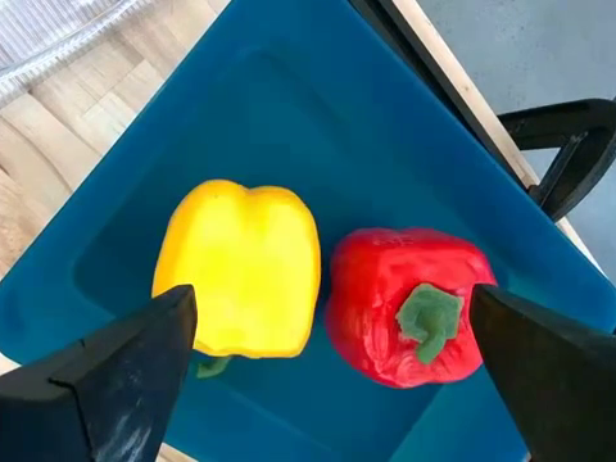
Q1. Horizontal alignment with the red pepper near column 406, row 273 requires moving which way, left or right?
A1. Right.

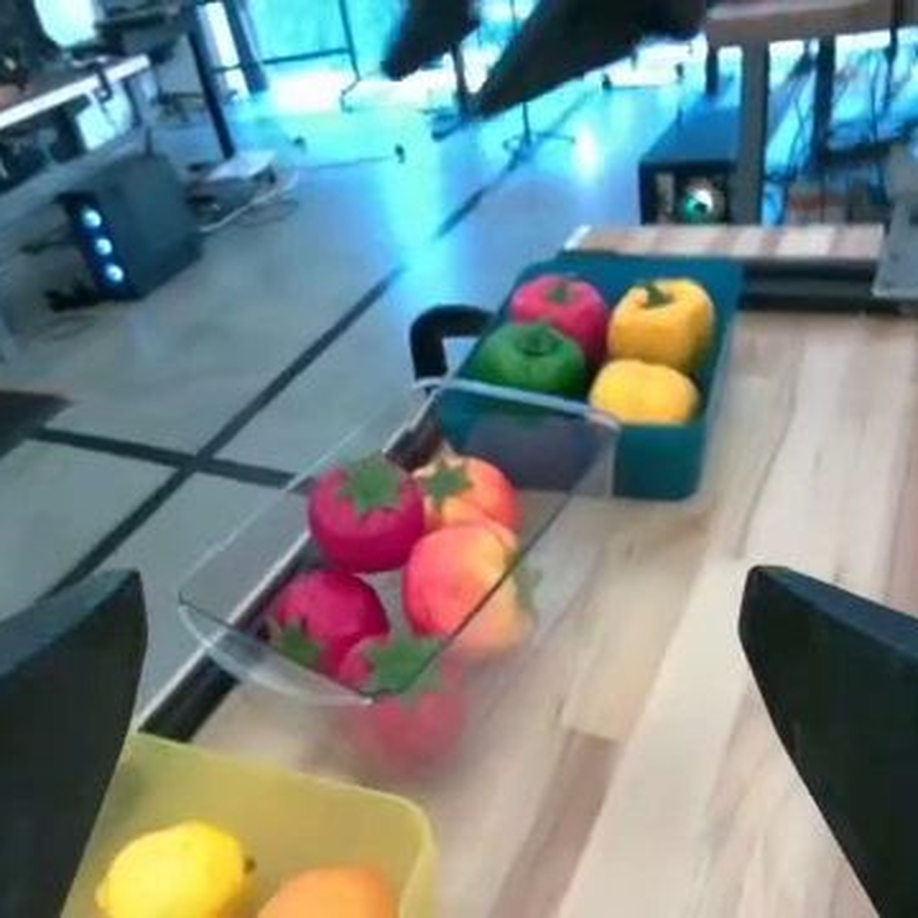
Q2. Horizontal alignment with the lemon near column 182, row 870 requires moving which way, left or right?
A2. Left.

